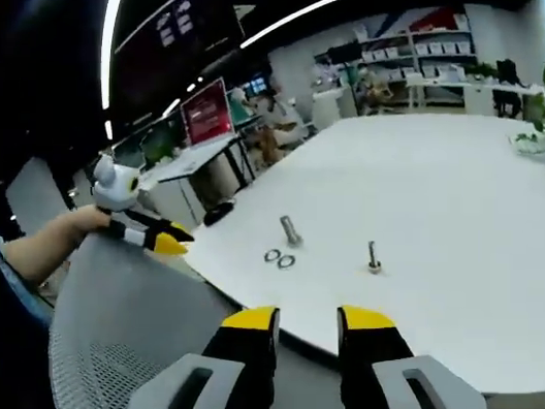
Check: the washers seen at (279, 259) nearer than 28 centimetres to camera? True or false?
false
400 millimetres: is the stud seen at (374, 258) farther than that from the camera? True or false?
false
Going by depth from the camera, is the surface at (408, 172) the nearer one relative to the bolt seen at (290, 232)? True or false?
false
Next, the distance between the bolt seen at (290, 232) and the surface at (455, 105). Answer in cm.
approximately 443.7 centimetres
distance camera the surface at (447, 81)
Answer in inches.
approximately 77.7 inches
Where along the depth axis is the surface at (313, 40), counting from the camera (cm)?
approximately 389.2 centimetres
